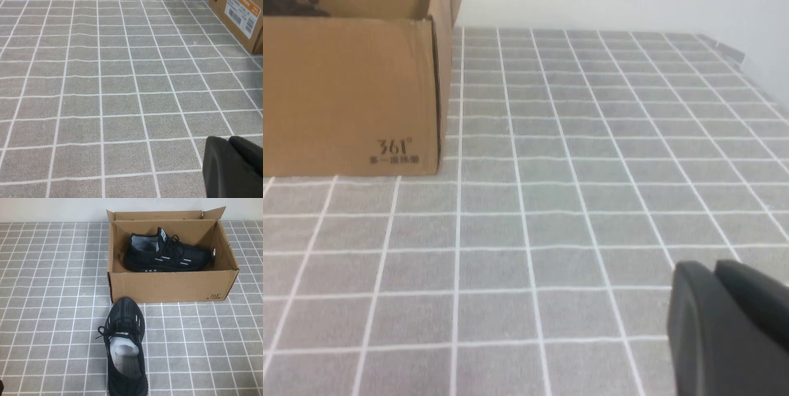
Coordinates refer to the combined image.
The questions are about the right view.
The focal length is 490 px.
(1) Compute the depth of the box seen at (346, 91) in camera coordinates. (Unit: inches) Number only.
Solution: 13.7
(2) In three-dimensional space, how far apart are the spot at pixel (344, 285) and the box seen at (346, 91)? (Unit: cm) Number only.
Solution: 13.7
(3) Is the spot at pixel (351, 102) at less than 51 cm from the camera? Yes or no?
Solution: Yes.
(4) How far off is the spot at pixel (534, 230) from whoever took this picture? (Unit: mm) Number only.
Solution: 353
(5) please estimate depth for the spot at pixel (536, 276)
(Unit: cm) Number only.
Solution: 31.6
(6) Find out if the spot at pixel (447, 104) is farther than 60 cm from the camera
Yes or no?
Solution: No.
